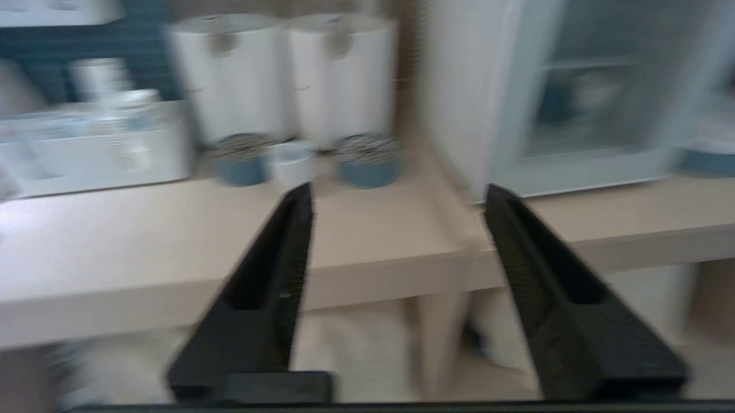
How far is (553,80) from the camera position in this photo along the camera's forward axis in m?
0.717

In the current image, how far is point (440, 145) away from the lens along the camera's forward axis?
722 mm

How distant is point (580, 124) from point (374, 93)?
0.400 metres

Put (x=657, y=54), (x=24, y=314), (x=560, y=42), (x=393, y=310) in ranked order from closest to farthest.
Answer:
(x=24, y=314)
(x=657, y=54)
(x=560, y=42)
(x=393, y=310)

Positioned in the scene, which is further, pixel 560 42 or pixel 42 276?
pixel 560 42

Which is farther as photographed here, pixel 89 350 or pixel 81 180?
pixel 89 350

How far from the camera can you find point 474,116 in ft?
1.898

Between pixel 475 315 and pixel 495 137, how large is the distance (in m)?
0.541

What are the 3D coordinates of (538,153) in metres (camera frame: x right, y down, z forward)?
(0.267, -0.089, 0.589)

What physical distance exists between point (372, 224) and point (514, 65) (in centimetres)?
29.9

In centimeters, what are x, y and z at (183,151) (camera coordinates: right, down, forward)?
(-34.1, -10.8, 68.5)

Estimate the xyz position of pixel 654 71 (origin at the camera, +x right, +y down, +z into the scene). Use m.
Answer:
(0.473, -0.229, 0.615)

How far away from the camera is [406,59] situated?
0.849 metres

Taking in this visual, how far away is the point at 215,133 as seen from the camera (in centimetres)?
72.6

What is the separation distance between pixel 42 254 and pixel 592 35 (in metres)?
1.028

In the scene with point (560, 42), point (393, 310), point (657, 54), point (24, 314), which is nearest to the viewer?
point (24, 314)

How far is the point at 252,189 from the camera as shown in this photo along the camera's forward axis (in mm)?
666

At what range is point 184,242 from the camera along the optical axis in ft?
1.813

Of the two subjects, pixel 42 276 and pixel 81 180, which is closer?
pixel 42 276

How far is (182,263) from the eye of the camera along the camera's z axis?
52.1 centimetres

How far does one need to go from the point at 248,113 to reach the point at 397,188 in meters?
0.318

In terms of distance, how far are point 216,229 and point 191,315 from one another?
132 millimetres

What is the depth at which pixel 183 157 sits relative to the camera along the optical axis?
0.682 m
